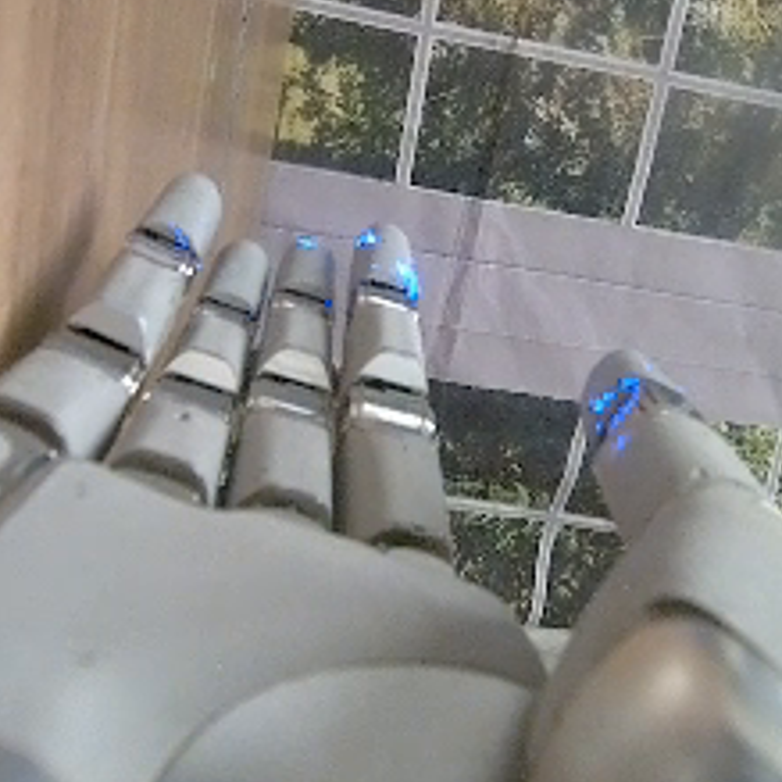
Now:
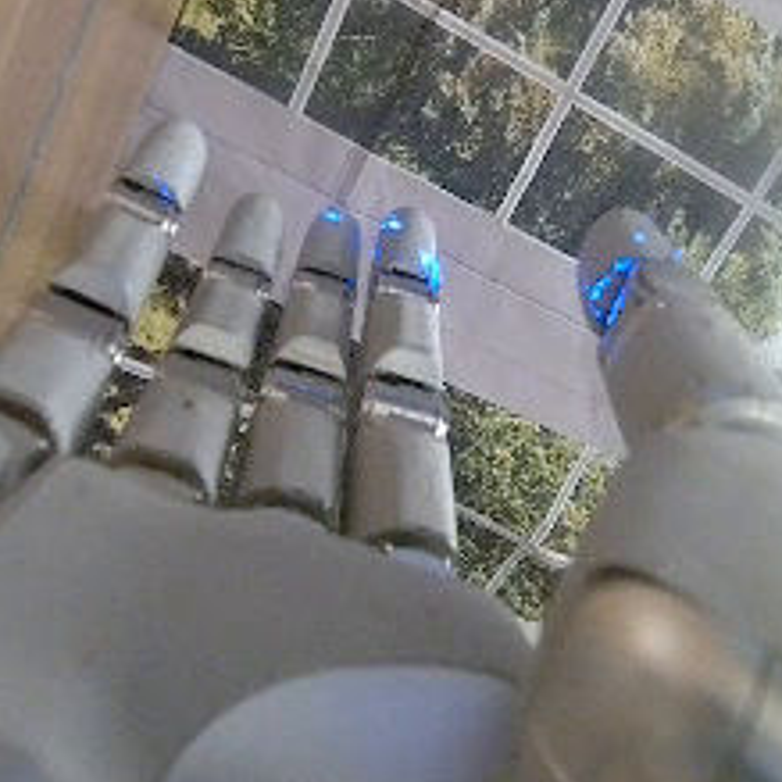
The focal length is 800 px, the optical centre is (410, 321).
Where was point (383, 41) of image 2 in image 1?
[470, 89]
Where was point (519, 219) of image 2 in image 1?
[647, 217]
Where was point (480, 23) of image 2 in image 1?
[558, 40]
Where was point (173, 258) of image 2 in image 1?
hidden
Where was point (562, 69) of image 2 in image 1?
[650, 56]
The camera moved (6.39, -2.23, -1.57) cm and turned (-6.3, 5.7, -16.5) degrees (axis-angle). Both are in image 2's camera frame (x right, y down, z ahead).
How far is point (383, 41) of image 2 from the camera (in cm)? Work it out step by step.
In image 1: (470, 89)
Lens distortion: small, but non-square pixels can throw off triangulation
Depth ~ 63.4 cm
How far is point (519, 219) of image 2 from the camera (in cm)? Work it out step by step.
In image 1: (647, 217)
Lens distortion: small, but non-square pixels can throw off triangulation
Depth ~ 70.0 cm
